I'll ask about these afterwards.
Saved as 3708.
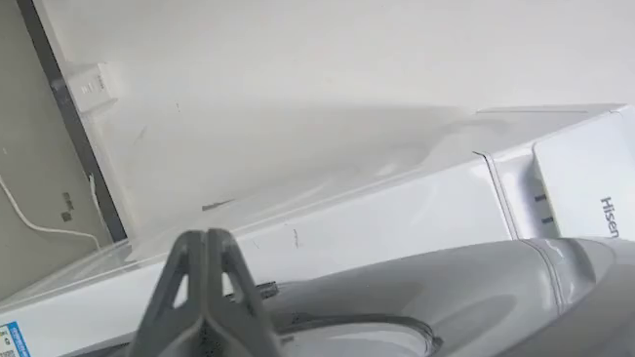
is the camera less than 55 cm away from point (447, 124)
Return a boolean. false
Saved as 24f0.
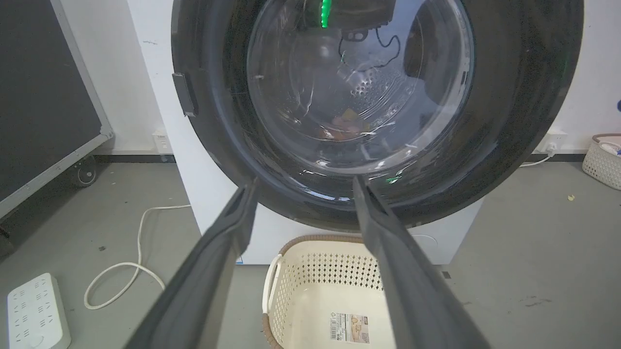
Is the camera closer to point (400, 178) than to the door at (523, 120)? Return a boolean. false
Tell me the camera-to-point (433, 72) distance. 36.0 cm
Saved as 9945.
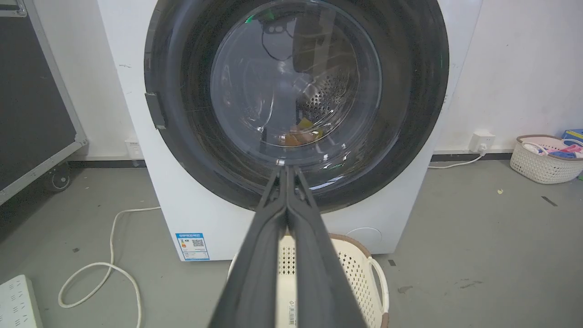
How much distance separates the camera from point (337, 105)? 44.7 cm
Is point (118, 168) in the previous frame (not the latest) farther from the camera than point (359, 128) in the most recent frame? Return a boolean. true
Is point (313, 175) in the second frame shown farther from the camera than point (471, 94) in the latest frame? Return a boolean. false
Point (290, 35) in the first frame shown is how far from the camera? 105.6 cm
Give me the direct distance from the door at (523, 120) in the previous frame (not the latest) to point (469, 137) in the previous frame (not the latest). 6.9 cm
